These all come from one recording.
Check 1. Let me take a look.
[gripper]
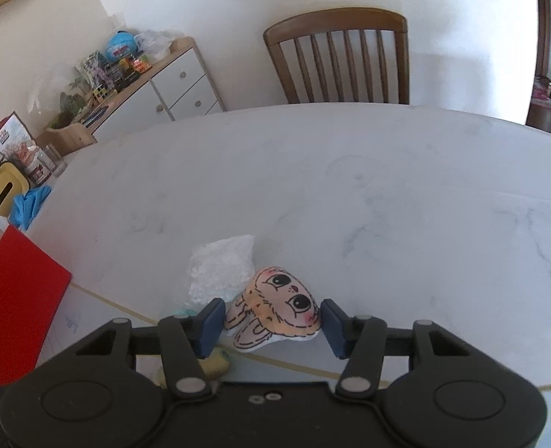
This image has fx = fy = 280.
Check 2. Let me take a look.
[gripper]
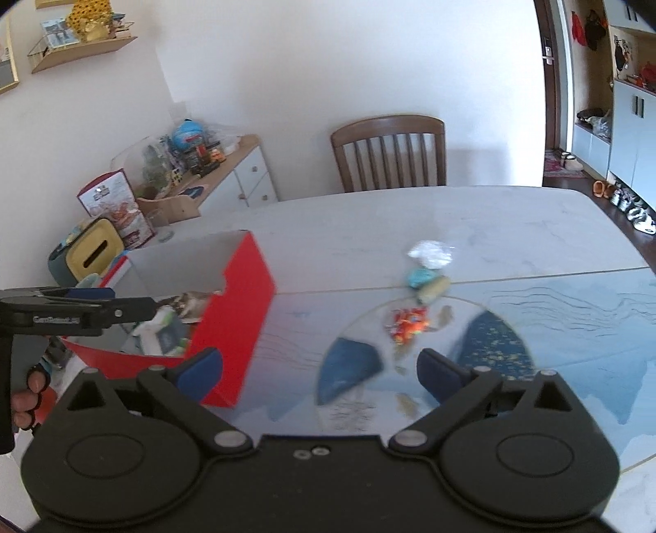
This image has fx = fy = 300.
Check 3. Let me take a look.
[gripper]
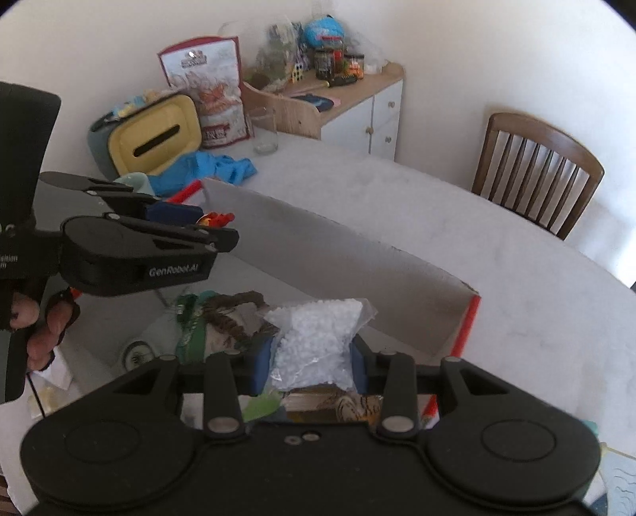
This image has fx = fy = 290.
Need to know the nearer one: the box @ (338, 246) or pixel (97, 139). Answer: The box @ (338, 246)
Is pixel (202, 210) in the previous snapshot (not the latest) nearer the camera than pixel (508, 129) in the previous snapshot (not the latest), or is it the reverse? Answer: Pixel (202, 210) in the previous snapshot (not the latest)
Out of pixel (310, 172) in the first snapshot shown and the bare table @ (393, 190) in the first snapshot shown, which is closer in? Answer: The bare table @ (393, 190) in the first snapshot shown
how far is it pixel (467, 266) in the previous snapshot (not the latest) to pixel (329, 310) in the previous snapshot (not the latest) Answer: 211 millimetres
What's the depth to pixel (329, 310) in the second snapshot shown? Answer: 412 millimetres
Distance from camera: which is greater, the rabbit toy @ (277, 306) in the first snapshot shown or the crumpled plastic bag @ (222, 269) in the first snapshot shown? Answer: The crumpled plastic bag
